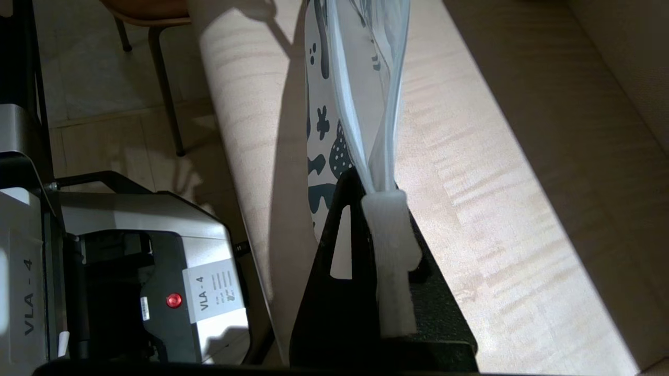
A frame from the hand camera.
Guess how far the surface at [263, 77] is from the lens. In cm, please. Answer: 24.1
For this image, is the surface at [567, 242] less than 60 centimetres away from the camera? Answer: Yep
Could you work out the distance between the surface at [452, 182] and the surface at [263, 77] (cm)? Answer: 15.6
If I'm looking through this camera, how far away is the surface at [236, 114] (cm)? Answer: 23.6
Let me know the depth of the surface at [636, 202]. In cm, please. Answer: 27.7
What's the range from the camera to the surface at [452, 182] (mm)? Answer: 243
